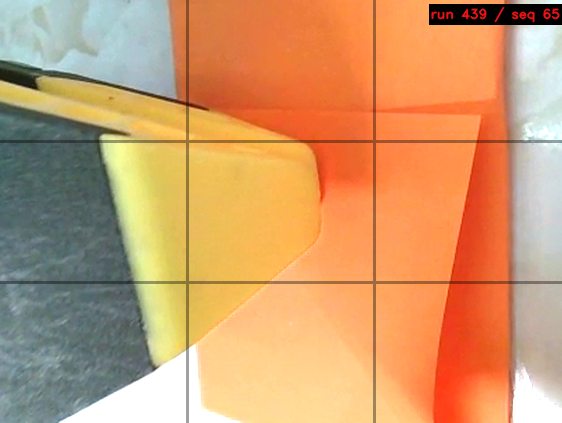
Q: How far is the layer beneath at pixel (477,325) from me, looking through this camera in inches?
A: about 4.1 in
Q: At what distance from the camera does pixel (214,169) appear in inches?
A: about 3.3 in
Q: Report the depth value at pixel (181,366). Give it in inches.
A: about 7.0 in
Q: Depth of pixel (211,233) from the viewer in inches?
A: about 3.3 in
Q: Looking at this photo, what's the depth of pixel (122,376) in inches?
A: about 3.0 in
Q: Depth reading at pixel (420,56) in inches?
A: about 4.2 in
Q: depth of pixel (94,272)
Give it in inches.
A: about 2.8 in
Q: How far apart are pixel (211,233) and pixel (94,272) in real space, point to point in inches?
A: about 0.7 in
